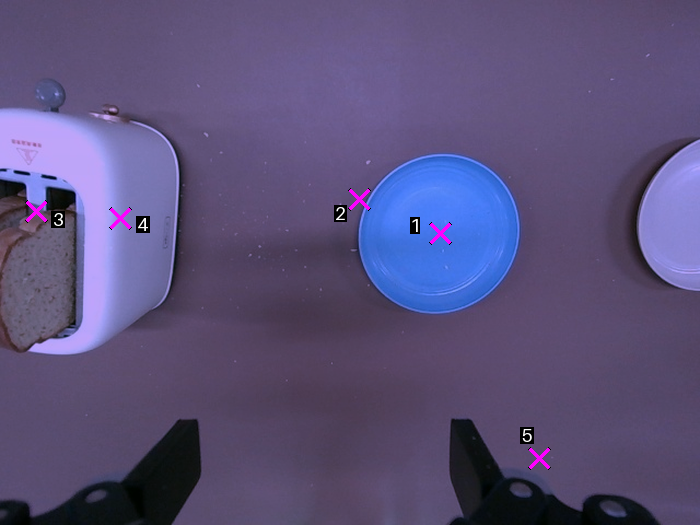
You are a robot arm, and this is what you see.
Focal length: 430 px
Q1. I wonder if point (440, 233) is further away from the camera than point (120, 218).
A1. Yes.

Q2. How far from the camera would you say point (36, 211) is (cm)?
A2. 37.5 cm.

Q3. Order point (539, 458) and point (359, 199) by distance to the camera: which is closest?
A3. Point (359, 199).

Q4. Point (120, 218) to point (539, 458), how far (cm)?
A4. 64.2 cm.

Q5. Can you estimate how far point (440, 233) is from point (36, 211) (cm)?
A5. 42.5 cm.

